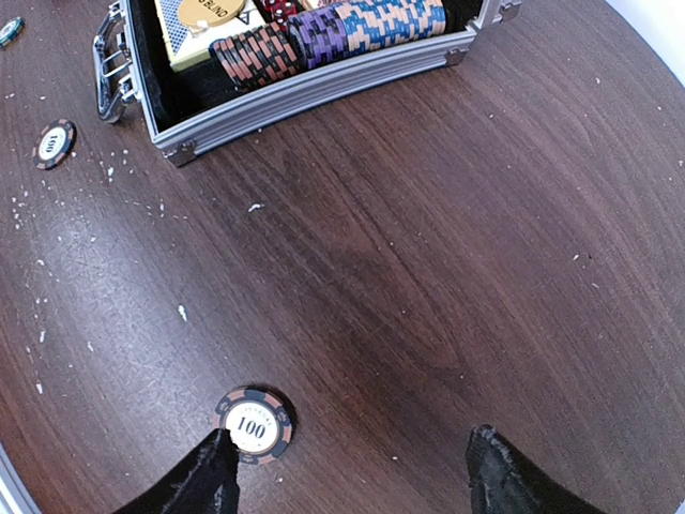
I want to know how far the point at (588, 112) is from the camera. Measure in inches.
8.9 in
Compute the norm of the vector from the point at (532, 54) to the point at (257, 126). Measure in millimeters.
221 mm
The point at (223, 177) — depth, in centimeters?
19.4 cm
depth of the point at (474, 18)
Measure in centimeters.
18.7 cm
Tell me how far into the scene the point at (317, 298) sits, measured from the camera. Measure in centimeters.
18.3 cm
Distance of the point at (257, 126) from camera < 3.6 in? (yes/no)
no
